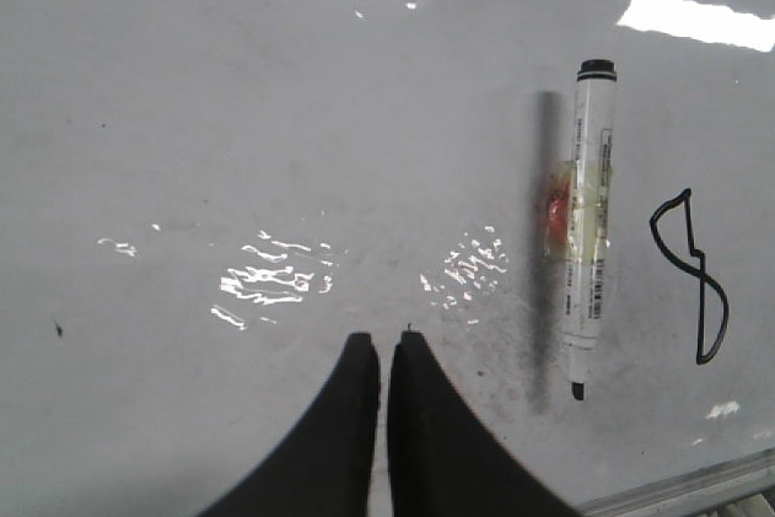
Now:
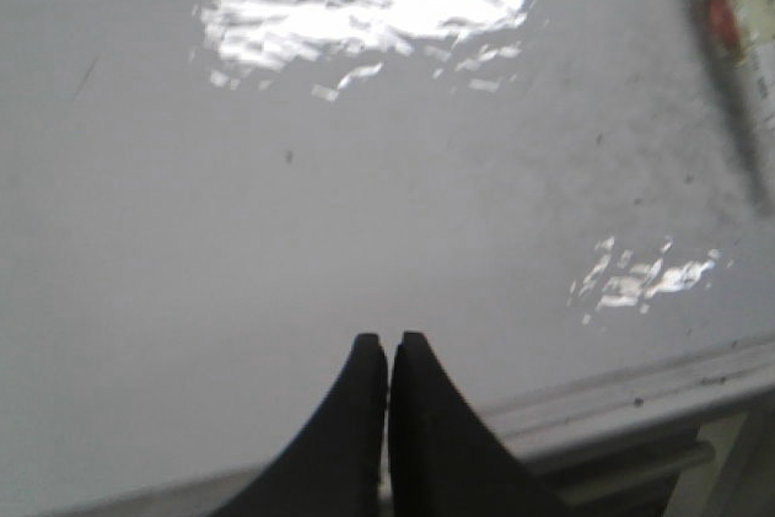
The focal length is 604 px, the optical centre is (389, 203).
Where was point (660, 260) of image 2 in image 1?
hidden
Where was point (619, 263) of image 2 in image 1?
hidden
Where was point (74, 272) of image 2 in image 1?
out of view
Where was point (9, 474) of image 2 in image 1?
out of view
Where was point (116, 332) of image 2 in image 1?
out of view
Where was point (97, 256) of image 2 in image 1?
out of view
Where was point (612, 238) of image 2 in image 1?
hidden
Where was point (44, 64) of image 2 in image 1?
out of view
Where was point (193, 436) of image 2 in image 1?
out of view
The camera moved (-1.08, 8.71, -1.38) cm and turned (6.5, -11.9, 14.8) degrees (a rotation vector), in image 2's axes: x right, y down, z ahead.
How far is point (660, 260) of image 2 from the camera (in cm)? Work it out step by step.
In image 1: hidden, so can't triangulate
Estimated depth ≈ 22.8 cm
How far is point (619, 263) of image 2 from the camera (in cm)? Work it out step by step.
In image 1: hidden, so can't triangulate
Estimated depth ≈ 22.3 cm
